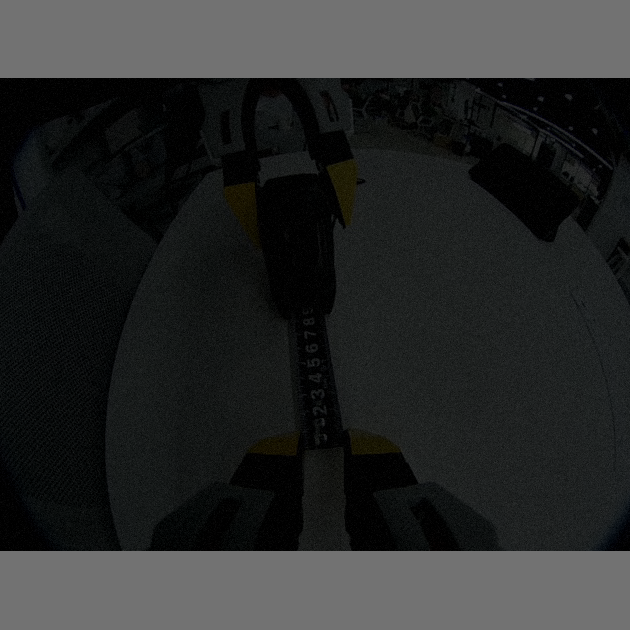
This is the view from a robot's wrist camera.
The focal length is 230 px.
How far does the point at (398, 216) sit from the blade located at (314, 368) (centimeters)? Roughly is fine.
20 cm.
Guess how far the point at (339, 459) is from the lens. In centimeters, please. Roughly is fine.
11 cm.
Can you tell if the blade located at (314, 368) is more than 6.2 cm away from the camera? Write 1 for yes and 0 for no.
1
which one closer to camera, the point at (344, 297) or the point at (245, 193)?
The point at (245, 193).
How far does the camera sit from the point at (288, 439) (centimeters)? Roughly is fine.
9 cm.
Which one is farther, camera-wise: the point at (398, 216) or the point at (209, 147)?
The point at (398, 216).
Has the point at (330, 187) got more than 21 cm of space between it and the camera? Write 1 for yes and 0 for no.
0
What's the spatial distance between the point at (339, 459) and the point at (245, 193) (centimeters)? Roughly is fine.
17 cm.
